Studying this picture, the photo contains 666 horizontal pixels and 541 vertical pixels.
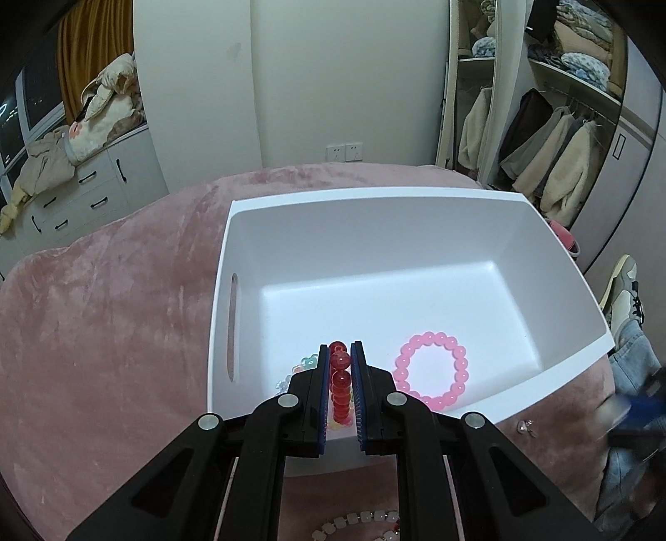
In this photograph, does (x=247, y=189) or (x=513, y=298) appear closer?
(x=513, y=298)

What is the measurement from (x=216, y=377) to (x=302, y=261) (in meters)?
0.14

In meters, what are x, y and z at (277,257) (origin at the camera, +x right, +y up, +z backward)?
(-0.051, 0.026, -0.220)

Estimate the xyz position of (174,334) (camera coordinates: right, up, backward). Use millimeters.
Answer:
(-159, -47, -213)

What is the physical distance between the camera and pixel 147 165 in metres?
0.88

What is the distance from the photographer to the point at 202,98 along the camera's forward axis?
57.1 centimetres

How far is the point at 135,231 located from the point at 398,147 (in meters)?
1.17

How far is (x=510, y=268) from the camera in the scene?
0.25 meters

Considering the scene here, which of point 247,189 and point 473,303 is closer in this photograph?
point 473,303

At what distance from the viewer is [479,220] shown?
21.7 cm

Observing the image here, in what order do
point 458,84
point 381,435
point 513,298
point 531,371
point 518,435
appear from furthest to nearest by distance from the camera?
point 458,84, point 513,298, point 531,371, point 518,435, point 381,435

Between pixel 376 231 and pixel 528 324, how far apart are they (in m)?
0.20

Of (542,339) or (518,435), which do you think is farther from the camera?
(542,339)

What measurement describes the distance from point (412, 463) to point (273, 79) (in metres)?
1.06

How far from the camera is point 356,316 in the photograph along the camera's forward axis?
9.41 inches

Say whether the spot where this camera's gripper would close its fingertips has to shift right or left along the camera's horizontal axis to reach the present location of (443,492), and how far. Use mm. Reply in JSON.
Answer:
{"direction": "right", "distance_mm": 25}

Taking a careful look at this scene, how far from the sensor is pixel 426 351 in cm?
21.7

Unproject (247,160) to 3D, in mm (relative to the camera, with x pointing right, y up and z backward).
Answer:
(-322, 463, -811)

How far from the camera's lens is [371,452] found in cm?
6.5

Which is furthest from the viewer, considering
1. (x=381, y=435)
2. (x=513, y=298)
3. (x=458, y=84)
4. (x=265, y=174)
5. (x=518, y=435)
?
(x=458, y=84)

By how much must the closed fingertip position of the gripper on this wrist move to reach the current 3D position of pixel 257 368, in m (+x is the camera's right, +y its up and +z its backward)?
(-0.062, -0.030, -0.060)

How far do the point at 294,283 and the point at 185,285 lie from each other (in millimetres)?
123

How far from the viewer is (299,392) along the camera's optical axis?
85mm

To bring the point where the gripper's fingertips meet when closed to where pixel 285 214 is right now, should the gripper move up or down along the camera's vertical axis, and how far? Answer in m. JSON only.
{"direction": "up", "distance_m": 0.090}

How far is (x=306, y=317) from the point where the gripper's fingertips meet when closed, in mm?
111

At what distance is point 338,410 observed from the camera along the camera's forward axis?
5.08 inches

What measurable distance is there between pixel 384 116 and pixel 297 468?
122.3 cm
